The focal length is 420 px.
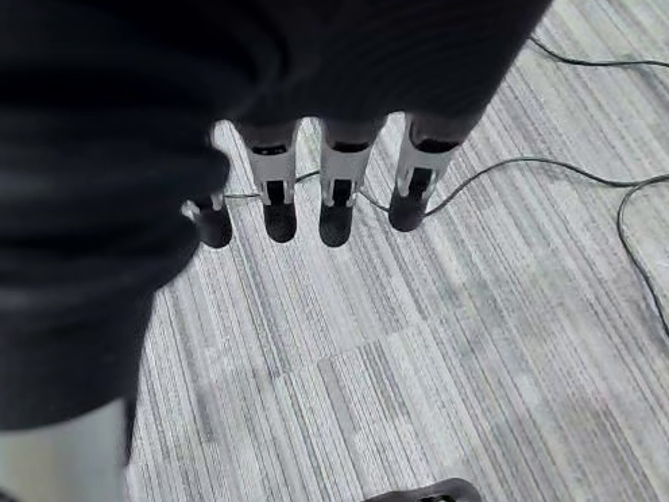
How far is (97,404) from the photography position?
3.31 inches

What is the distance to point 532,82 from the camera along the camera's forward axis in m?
0.833

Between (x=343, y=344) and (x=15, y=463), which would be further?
(x=343, y=344)

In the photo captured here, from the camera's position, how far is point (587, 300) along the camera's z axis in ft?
2.208

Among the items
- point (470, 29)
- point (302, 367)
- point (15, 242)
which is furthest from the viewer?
point (302, 367)

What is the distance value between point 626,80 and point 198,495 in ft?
3.237

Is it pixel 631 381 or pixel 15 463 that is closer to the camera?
pixel 15 463

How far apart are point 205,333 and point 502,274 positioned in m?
0.473

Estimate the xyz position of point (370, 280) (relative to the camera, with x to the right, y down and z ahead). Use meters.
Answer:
(0.056, 0.047, 0.677)

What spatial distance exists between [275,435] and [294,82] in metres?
0.588

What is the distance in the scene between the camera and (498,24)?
0.089 meters

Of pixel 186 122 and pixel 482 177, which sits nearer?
pixel 186 122

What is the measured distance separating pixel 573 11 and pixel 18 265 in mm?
1066

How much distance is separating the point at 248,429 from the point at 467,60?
0.605 m

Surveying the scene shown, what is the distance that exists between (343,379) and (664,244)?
0.532 metres

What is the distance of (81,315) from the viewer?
0.068 meters

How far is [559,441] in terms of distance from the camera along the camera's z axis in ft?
1.952

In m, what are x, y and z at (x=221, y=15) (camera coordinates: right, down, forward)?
(-0.017, -0.034, 0.064)

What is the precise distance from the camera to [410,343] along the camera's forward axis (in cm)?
64.7

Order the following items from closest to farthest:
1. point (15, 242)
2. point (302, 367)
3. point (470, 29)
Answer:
point (15, 242)
point (470, 29)
point (302, 367)

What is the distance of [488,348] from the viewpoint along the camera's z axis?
64.5 centimetres

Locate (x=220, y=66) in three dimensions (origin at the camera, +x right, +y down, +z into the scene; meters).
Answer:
(-0.018, -0.029, 0.068)

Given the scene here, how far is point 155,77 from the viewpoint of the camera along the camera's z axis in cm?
6.2
